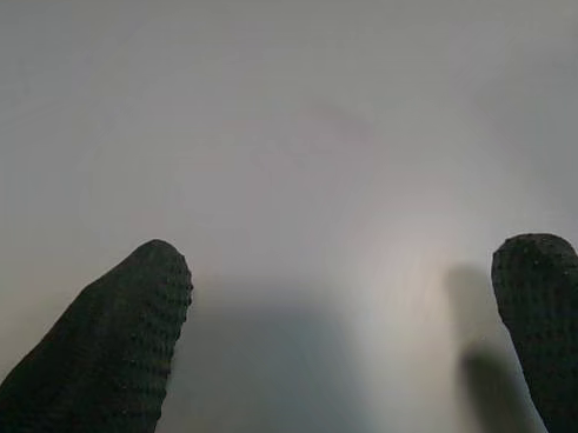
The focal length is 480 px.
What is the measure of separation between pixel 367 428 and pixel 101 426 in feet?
0.169

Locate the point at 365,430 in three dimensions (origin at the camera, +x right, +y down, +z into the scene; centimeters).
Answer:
(1.5, 4.2, 9.1)

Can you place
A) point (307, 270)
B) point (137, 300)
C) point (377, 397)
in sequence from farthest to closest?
1. point (307, 270)
2. point (377, 397)
3. point (137, 300)

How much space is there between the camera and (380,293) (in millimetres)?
113

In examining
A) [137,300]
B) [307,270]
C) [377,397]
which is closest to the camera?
[137,300]

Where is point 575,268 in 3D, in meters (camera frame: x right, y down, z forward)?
(0.046, 0.008, 0.074)

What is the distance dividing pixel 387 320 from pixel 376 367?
1.2 centimetres

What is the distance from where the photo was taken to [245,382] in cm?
9.7

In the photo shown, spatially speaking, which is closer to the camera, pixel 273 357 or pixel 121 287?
pixel 121 287

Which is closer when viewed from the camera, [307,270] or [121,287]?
[121,287]

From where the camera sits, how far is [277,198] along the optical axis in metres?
0.135

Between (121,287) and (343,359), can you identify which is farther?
(343,359)

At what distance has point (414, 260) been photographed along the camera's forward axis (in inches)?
4.71

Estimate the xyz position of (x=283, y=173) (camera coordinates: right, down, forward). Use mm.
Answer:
(-2, -13, 143)

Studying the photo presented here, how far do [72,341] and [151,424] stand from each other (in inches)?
0.97

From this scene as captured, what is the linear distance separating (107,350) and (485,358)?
0.077 m

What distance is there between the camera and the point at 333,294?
4.43 inches

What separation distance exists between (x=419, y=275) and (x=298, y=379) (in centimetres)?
4.0

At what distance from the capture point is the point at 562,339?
7.4cm

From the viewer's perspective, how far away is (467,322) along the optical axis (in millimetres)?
107

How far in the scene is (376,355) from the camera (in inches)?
4.00

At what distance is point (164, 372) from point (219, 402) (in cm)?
1.3

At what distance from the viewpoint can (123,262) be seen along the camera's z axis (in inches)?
3.34
